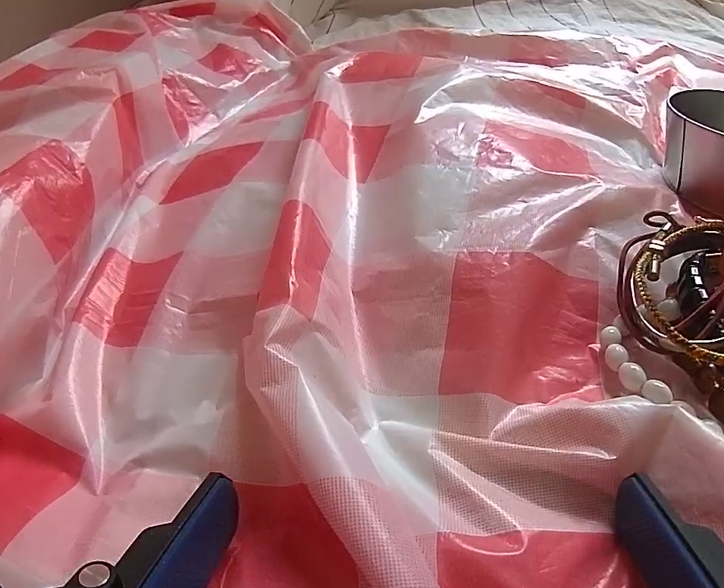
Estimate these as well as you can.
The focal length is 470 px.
**Question:** In this picture, how far from the camera is the surface at (44, 450)? Use a full sentence.
**Answer:** In camera coordinates, the surface at (44, 450) has a depth of 5.4 in.

**Question:** Is distance camera to the surface at (603, 13) smaller than 40 in? Answer yes or no.
**Answer:** yes

**Question:** Range to the surface at (64, 197)? Use a full sentence.
**Answer:** The surface at (64, 197) lies at roughly 7.7 in from the camera.

**Question:** The surface at (133, 251) is how far from the camera? Use a full sentence.
**Answer:** The surface at (133, 251) appears at a camera distance of 9.1 in.

**Question:** What's the distance from my viewpoint to the surface at (401, 300)? Use a full sentence.
**Answer:** The distance from the camera to the surface at (401, 300) is 6.6 in.

**Question:** Depth to the surface at (430, 62), please. Use a full sentence.
**Answer:** The distance from the camera to the surface at (430, 62) is 11.7 in.

**Question:** Tell me the distance between the camera and the surface at (407, 499). Use a full sentence.
**Answer:** The surface at (407, 499) lies at roughly 4.2 in from the camera.

**Question:** Say how far the surface at (64, 197) is from the surface at (44, 450). Use a full sentence.
**Answer:** The segment joining the surface at (64, 197) and the surface at (44, 450) has a length of 4.8 in.

